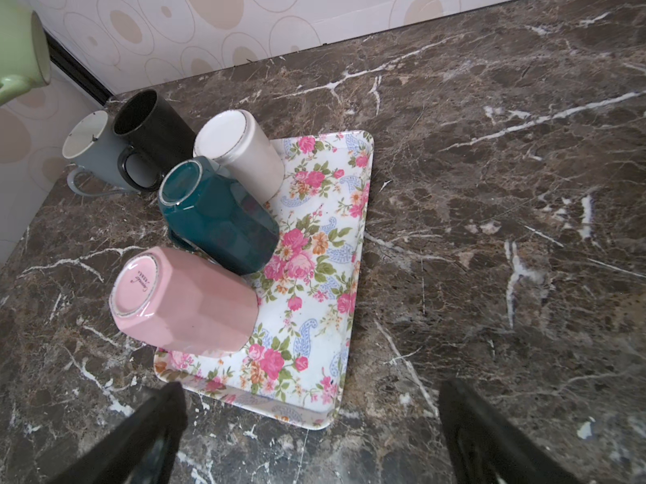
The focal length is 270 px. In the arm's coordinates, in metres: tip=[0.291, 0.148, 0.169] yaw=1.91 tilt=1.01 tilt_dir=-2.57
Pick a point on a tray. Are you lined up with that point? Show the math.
Tray: pixel (316, 272)
Where the gripper would land if lowered straight down: (377, 395)
Gap right in the picture ~ -0.049 m
Gap up in the picture ~ 0.107 m
Picture right, in the arm's axes = (cos(yaw), sin(yaw)) = (cos(1.91), sin(1.91)) = (-0.333, 0.943)
Picture up, in the arm's axes = (-sin(yaw), cos(yaw)) = (-0.943, -0.333)
Move = gap right * picture right + gap up * picture up = -0.049 * (-0.333, 0.943) + 0.107 * (-0.943, -0.333) = (-0.085, -0.082) m
Target = tip + move = (0.291, 0.148) + (-0.085, -0.082) = (0.206, 0.066) m
Distance to move = sqrt((-0.085)**2 + (-0.082)**2) = 0.118 m
Lined up (within 0.02 m)? 0.118 >= 0.02, so no
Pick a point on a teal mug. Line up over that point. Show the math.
Teal mug: pixel (220, 222)
Where the gripper would land if lowered straight down: (377, 395)
Gap right in the picture ~ -0.112 m
Gap up in the picture ~ 0.131 m
Picture right, in the arm's axes = (cos(yaw), sin(yaw)) = (cos(1.91), sin(1.91)) = (-0.333, 0.943)
Picture up, in the arm's axes = (-sin(yaw), cos(yaw)) = (-0.943, -0.333)
Move = gap right * picture right + gap up * picture up = -0.112 * (-0.333, 0.943) + 0.131 * (-0.943, -0.333) = (-0.086, -0.149) m
Target = tip + move = (0.291, 0.148) + (-0.086, -0.149) = (0.205, -0.001) m
Distance to move = sqrt((-0.086)**2 + (-0.149)**2) = 0.172 m
Lined up before moving (within 0.02 m)? 0.172 >= 0.02, so no
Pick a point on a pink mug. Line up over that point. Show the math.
Pink mug: pixel (182, 301)
Where the gripper would land if lowered straight down: (377, 395)
Gap right in the picture ~ -0.126 m
Gap up in the picture ~ 0.060 m
Picture right, in the arm's axes = (cos(yaw), sin(yaw)) = (cos(1.91), sin(1.91)) = (-0.333, 0.943)
Picture up, in the arm's axes = (-sin(yaw), cos(yaw)) = (-0.943, -0.333)
Move = gap right * picture right + gap up * picture up = -0.126 * (-0.333, 0.943) + 0.060 * (-0.943, -0.333) = (-0.015, -0.139) m
Target = tip + move = (0.291, 0.148) + (-0.015, -0.139) = (0.276, 0.009) m
Distance to move = sqrt((-0.015)**2 + (-0.139)**2) = 0.140 m
Lined up before moving (within 0.02 m)? 0.140 >= 0.02, so no
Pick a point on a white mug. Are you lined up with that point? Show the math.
White mug: pixel (240, 150)
Where the gripper would land if lowered straight down: (377, 395)
Gap right in the picture ~ -0.105 m
Gap up in the picture ~ 0.216 m
Picture right, in the arm's axes = (cos(yaw), sin(yaw)) = (cos(1.91), sin(1.91)) = (-0.333, 0.943)
Picture up, in the arm's axes = (-sin(yaw), cos(yaw)) = (-0.943, -0.333)
Move = gap right * picture right + gap up * picture up = -0.105 * (-0.333, 0.943) + 0.216 * (-0.943, -0.333) = (-0.169, -0.171) m
Target = tip + move = (0.291, 0.148) + (-0.169, -0.171) = (0.122, -0.023) m
Distance to move = sqrt((-0.169)**2 + (-0.171)**2) = 0.240 m
Lined up (within 0.02 m)? 0.240 >= 0.02, so no
